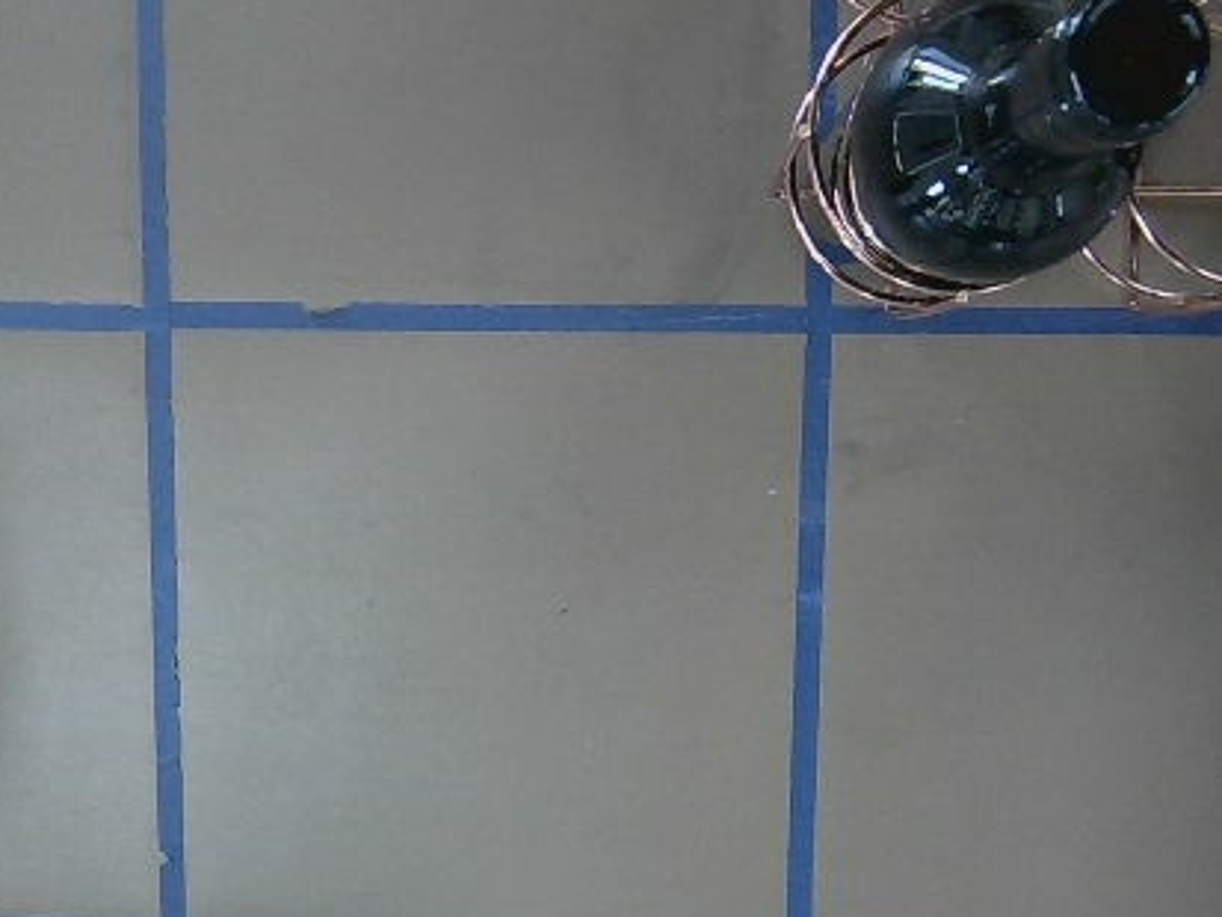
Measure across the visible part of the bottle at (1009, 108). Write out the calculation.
Physical size: about 6.8 cm
Endpoints: (897, 34), (1128, 188)
Size in pixels = sqrt((1128 - 897)^2 + (188 - 34)^2) = 278 px
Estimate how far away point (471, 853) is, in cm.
53.2
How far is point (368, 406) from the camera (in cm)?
51.0
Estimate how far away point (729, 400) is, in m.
0.507
